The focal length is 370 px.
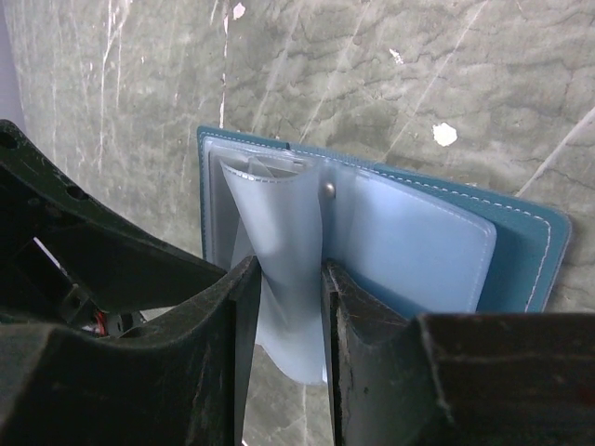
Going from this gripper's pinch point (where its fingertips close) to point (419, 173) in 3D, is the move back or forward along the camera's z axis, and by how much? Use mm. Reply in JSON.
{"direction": "back", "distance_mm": 31}

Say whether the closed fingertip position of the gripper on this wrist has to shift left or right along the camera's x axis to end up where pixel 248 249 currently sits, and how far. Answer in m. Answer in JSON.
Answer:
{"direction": "left", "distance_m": 0.022}

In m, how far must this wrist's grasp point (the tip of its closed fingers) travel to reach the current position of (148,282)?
0.07

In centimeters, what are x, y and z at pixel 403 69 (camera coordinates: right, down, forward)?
(3.2, -4.8, 11.6)

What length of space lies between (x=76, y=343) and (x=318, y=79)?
12.8 cm

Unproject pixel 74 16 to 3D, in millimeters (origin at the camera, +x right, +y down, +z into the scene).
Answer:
(-194, -173, 306)

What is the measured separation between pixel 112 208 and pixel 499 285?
33.3cm

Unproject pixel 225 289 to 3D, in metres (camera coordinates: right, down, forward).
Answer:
(-0.023, 0.020, 0.108)

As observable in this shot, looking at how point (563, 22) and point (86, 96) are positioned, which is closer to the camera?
point (563, 22)

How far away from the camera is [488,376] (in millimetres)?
31

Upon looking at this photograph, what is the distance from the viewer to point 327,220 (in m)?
0.14

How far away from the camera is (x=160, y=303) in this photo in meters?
0.18

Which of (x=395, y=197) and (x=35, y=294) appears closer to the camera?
(x=395, y=197)

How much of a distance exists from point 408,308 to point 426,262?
0.02 m

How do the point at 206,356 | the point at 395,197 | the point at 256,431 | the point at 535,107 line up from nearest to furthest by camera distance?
the point at 206,356 → the point at 535,107 → the point at 395,197 → the point at 256,431

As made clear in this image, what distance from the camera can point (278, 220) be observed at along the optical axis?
139 mm

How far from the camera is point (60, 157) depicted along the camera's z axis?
0.43 m

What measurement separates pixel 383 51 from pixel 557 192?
67mm

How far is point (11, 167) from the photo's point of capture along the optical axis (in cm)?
14.6

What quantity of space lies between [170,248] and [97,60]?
0.22m

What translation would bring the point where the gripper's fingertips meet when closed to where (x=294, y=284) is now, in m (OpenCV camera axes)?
(-0.001, 0.010, 0.001)

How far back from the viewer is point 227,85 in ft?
0.59

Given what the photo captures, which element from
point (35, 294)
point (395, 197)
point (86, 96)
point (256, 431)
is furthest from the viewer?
point (86, 96)

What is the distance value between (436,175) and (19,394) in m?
0.11

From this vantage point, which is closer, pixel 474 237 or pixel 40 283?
pixel 474 237

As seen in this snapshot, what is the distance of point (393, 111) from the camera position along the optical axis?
0.12 meters

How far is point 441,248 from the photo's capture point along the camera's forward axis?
11.2 cm
